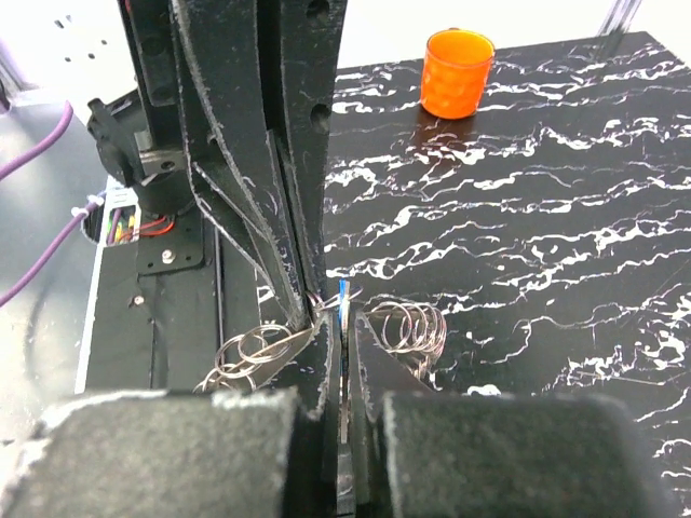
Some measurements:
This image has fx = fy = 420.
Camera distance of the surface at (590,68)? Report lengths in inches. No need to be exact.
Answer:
It's roughly 26 in from the lens.
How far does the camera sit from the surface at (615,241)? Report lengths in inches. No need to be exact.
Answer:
Close to 18 in.
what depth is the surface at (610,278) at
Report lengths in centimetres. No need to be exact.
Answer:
It's 44 cm away.
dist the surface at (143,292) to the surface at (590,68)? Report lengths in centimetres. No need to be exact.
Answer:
Around 72 cm.
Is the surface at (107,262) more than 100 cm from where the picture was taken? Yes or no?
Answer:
no
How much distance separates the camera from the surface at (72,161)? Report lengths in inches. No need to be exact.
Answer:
That's 22 in.
